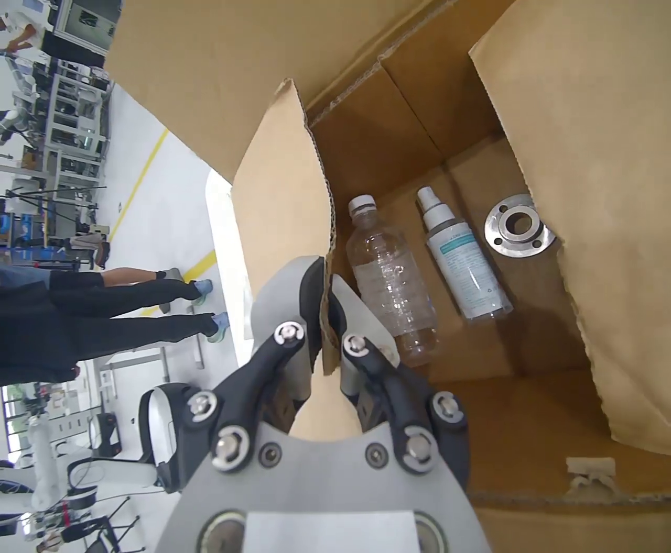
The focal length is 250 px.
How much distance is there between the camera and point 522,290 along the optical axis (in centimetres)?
21.8

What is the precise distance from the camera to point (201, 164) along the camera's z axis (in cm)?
183.1

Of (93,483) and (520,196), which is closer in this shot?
(520,196)

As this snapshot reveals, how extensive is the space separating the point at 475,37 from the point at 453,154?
0.118m

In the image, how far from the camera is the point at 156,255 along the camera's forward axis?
2.367 m

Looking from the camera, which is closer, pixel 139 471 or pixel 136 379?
pixel 139 471

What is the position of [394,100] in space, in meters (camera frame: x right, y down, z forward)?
(0.048, -0.125, 0.171)

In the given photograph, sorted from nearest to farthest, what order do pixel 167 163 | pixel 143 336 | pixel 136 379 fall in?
pixel 143 336 → pixel 167 163 → pixel 136 379

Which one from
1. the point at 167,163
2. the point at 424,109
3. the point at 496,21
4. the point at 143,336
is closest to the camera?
the point at 496,21

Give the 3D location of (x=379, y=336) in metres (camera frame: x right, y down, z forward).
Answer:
(0.020, 0.022, 0.095)

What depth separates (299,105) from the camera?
0.461 feet

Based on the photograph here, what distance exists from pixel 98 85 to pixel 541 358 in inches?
226.45

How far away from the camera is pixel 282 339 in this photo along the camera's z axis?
8.5 centimetres

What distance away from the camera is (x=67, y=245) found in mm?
3176

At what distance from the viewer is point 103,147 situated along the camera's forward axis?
3601mm

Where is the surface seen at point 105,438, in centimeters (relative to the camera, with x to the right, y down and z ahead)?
(-290.6, 210.5, 305.0)

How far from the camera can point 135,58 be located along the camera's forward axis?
0.144m

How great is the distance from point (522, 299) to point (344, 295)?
199mm

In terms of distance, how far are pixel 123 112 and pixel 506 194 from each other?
4476mm

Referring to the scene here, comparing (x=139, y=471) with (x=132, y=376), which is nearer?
(x=139, y=471)

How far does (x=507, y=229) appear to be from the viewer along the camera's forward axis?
21.7 centimetres

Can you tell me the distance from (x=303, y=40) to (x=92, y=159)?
527.0cm

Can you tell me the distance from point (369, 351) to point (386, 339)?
0.012 meters
